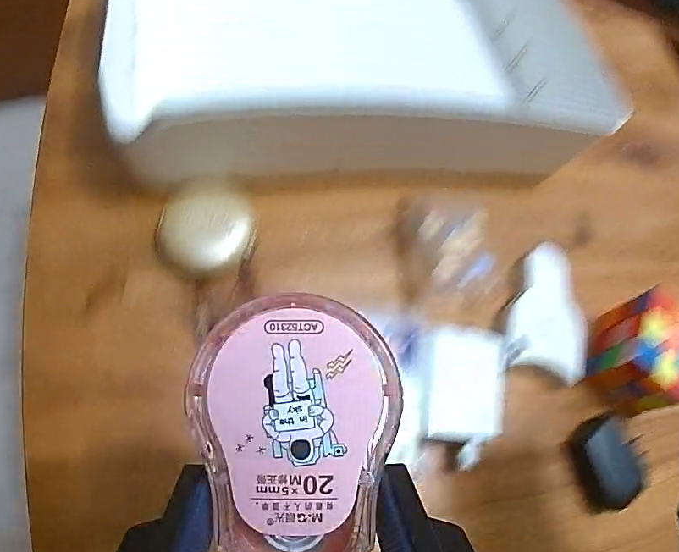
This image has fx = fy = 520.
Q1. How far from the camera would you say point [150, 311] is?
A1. 9.9 in

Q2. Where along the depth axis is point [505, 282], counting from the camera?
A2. 11.8 in

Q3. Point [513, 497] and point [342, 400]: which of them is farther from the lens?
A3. point [513, 497]

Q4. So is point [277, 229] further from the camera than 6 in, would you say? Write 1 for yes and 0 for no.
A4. 1

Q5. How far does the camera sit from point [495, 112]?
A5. 10.3 in

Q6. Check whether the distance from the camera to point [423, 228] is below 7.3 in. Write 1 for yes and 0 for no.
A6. 0

